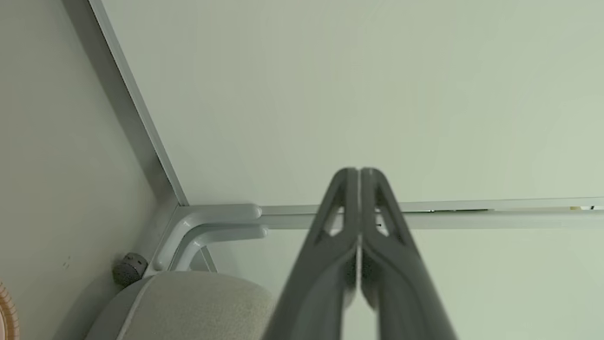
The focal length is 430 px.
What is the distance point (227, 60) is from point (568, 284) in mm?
934

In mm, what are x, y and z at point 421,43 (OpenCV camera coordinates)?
(188, -199, 648)

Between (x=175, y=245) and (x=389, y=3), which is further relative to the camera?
(x=175, y=245)

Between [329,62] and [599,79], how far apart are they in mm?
444

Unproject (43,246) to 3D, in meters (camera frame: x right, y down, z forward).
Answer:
(-0.384, 0.115, 0.668)

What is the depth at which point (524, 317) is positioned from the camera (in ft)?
3.543

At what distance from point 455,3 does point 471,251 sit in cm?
57.9

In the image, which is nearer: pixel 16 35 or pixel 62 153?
pixel 16 35

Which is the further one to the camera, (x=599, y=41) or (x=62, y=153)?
(x=62, y=153)

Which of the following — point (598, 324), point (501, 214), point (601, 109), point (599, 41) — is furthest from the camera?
point (598, 324)

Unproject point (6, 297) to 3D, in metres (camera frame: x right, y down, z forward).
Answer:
(-0.277, 0.120, 0.422)

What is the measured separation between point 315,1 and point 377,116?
228 mm

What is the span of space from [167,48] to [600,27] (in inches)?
26.76

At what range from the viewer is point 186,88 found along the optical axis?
0.760 m

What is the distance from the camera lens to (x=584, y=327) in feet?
3.537

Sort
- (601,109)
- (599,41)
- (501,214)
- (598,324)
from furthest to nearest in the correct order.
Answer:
1. (598,324)
2. (501,214)
3. (601,109)
4. (599,41)

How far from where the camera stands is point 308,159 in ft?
2.724

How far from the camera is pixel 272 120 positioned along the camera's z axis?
30.79 inches

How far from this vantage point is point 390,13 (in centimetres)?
62.5

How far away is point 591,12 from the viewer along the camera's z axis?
0.575 meters

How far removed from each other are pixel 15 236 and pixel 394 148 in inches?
24.02

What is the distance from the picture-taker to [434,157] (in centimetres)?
79.0

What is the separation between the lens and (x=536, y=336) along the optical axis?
3.709ft
